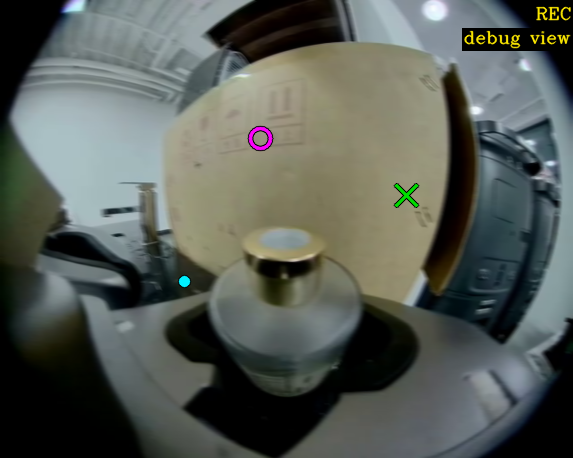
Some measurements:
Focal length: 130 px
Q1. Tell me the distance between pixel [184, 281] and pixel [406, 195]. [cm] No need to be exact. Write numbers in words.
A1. Thirty-three centimetres

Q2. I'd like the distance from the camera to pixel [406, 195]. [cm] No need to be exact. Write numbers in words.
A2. Nine centimetres

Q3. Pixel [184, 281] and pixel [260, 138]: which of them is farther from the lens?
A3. Pixel [184, 281]

